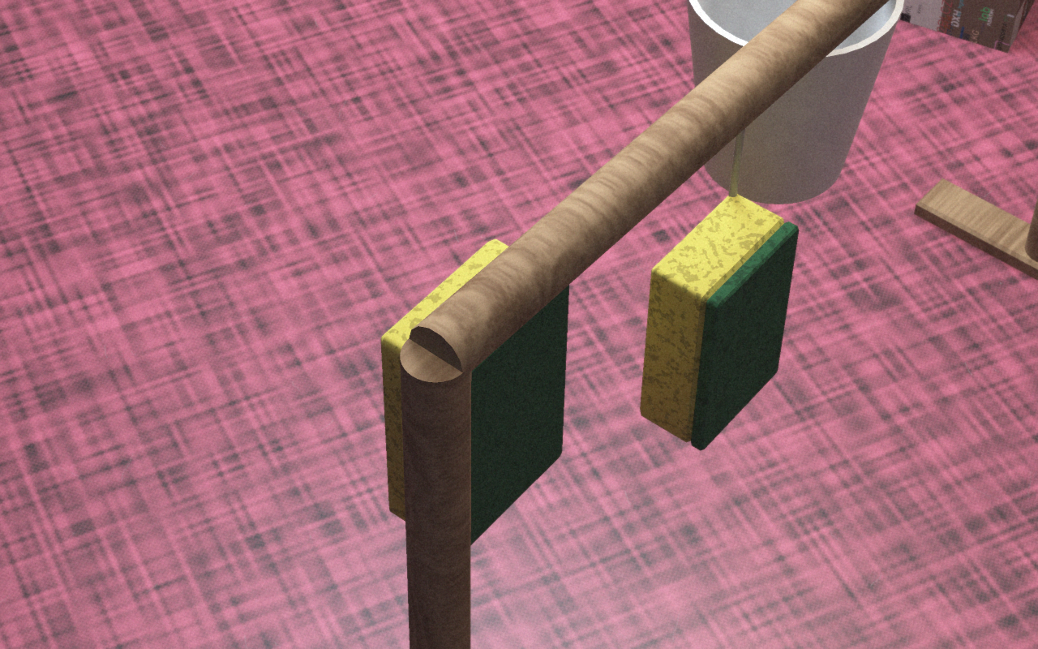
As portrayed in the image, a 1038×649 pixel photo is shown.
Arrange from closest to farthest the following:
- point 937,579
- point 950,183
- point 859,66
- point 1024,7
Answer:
point 859,66 → point 937,579 → point 950,183 → point 1024,7

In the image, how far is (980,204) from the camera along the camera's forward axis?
1331 millimetres

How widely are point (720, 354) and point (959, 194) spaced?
20.17 inches

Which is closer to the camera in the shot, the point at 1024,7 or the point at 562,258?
the point at 562,258

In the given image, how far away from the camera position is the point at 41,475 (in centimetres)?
119.4

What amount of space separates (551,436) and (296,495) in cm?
36.2

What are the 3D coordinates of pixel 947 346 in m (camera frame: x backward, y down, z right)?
(-1.269, 0.013, 0.245)

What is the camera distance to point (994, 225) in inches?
51.93

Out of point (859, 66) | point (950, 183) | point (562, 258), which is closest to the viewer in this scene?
point (562, 258)

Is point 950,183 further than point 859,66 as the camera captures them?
Yes

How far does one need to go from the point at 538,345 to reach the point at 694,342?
86 mm

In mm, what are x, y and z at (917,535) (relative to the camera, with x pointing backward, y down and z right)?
(-1176, 112, 211)

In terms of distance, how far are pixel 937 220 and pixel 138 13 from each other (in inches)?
21.10

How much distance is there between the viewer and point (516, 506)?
1.185 metres

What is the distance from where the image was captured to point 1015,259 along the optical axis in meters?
1.305

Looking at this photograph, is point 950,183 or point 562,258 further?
point 950,183

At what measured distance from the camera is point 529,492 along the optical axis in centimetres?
119.2

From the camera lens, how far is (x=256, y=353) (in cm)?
125.6

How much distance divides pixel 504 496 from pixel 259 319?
458mm

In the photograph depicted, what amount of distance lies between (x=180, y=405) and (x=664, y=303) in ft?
1.459

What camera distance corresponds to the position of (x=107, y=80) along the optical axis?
1411 mm

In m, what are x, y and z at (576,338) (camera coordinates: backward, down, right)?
(-1.268, 0.008, 0.033)

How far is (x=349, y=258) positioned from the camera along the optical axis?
4.292 ft
